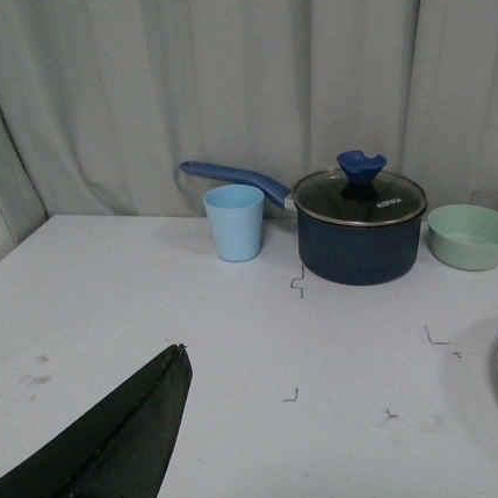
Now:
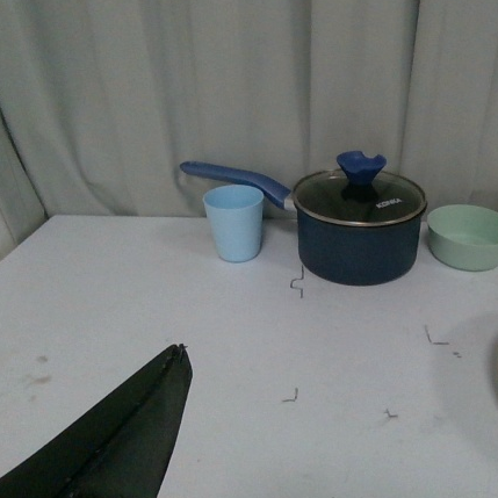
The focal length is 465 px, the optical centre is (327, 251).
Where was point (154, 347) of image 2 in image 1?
[154, 347]
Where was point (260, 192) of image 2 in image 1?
[260, 191]
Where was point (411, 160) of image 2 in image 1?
[412, 160]
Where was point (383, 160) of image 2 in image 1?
[384, 160]
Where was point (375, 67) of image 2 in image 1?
[376, 67]
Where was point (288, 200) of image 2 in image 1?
[288, 199]
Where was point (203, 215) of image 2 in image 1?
[204, 215]
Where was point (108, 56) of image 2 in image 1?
[108, 55]
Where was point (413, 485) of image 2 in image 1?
[414, 486]
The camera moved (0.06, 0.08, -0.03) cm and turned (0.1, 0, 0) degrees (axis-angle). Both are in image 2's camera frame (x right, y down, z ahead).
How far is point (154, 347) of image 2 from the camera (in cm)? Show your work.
Match in image 1: (154, 347)
Lens distortion: small
Without the rotation = (154, 347) rotated by (-0.1, 0, 0) degrees = (154, 348)
Shift in y = 348 - 347 = 1 px, too small to triangulate
Estimated depth ≈ 47.8 cm
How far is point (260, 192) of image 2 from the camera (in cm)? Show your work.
Match in image 1: (260, 191)
Lens distortion: small
Without the rotation = (260, 191) rotated by (-0.1, 0, 0) degrees = (260, 192)
Shift in x = 260 - 260 = 0 px, too small to triangulate
Estimated depth ≈ 61.6 cm
